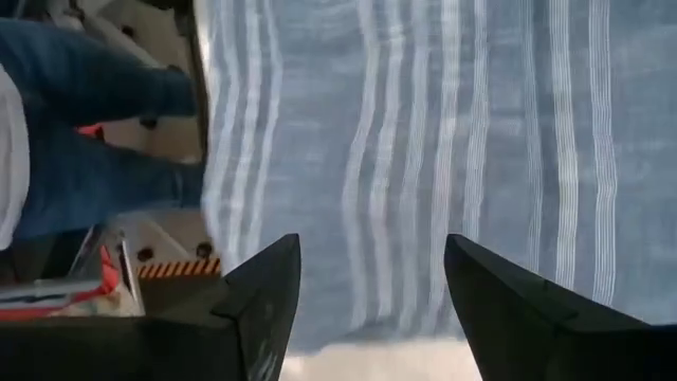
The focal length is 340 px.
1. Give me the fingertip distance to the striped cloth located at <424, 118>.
12.5 cm
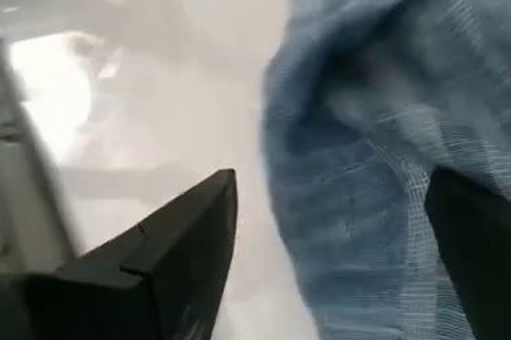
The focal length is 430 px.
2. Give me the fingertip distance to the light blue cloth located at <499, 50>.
5.0 cm
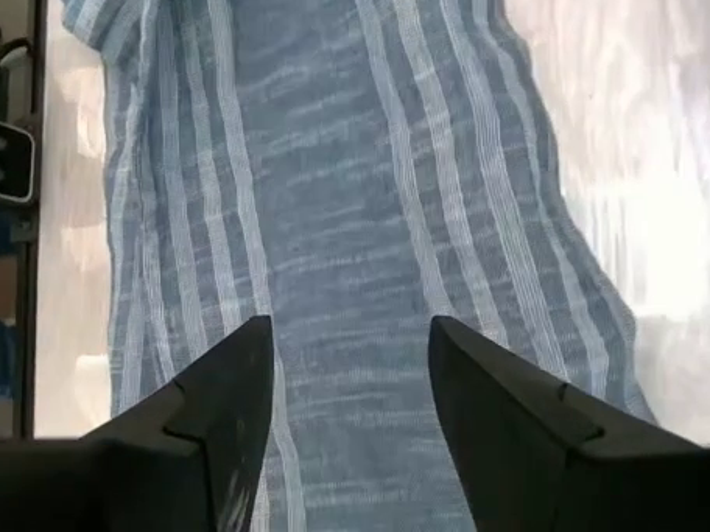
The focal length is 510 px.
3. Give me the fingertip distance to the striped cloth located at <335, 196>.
12.8 cm
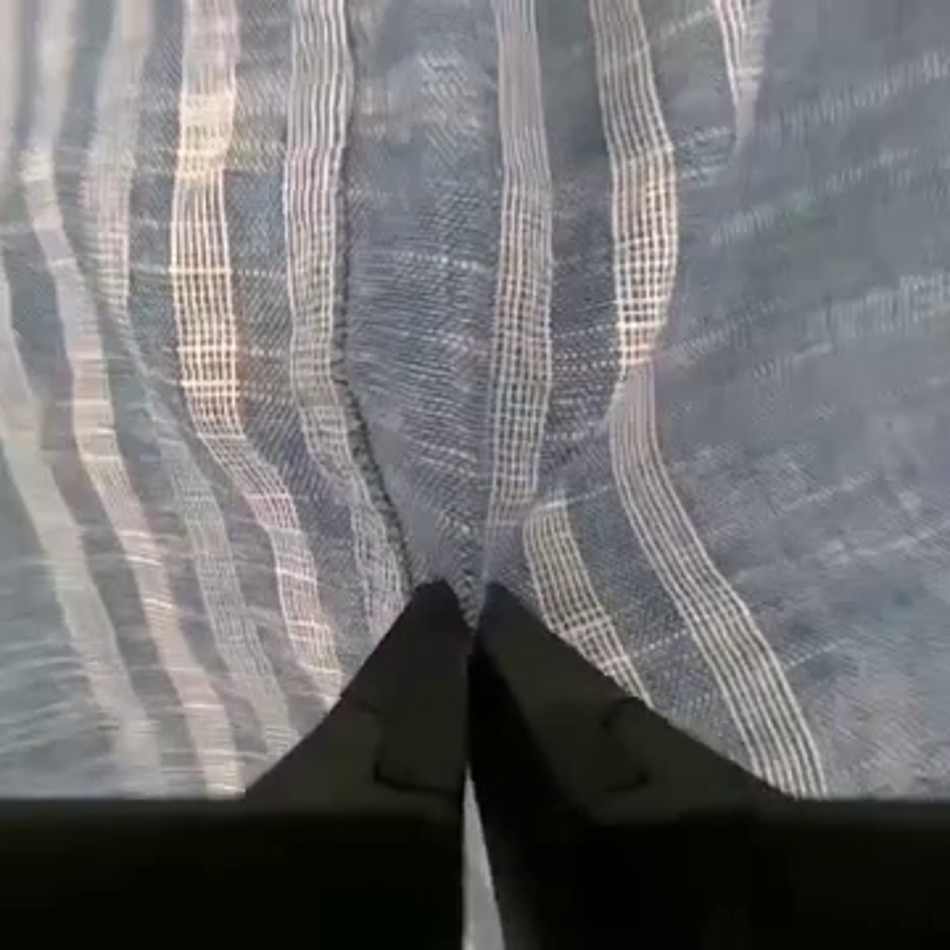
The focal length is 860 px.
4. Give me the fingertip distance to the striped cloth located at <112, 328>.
9.0 cm
